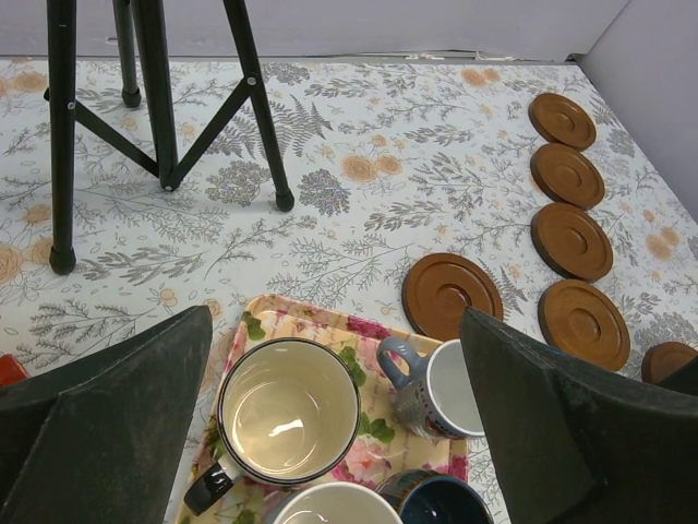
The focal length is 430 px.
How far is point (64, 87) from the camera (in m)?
0.245
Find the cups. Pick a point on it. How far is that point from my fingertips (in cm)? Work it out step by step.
Where the fingertips would meet: pixel (336, 317), depth ≈ 14.9 cm
Cups: pixel (289, 409), depth ≈ 34.2 cm
Forward = object depth − fingertip depth = 34.2 − 14.9 = 19.3 cm
Right of the fingertips ≈ -3.9 cm
Down from the fingertips ≈ 9.7 cm
Straight-line distance = √(forward² + right² + down²) = √(19.3² + (-3.9)² + 9.7²) = 21.9 cm
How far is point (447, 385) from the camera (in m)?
0.306
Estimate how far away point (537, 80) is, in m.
0.693
